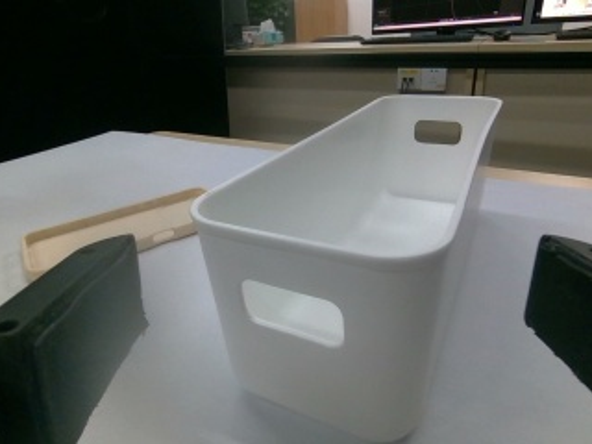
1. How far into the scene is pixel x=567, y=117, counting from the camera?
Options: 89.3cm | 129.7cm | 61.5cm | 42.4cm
129.7cm
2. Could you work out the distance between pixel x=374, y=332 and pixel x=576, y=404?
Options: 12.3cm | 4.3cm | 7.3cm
12.3cm
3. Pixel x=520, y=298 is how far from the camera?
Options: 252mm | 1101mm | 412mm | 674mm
252mm
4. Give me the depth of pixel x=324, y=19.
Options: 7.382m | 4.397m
4.397m
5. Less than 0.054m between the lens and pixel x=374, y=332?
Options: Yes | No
No
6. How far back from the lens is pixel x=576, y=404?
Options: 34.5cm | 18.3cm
18.3cm
